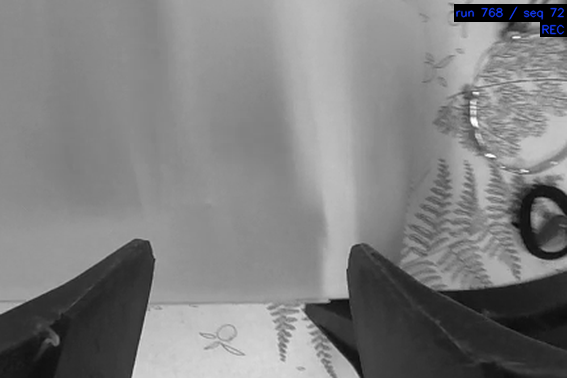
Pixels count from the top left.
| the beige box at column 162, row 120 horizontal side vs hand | left |
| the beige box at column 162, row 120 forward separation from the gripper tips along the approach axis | 0.037m |
